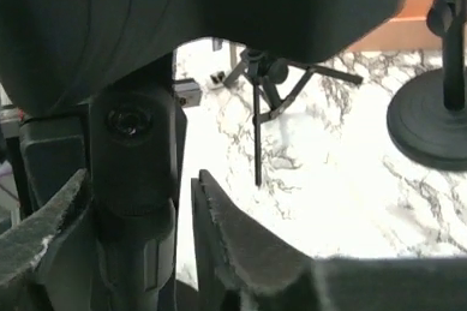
1. Estimate the left/right move needed to align the gripper with the mic stand at pixel [459, 119]. In mm, please.
254 mm right
2. Determine the axial distance between the fingertips and the mic stand at pixel [459, 119]. In mm, please.
175 mm
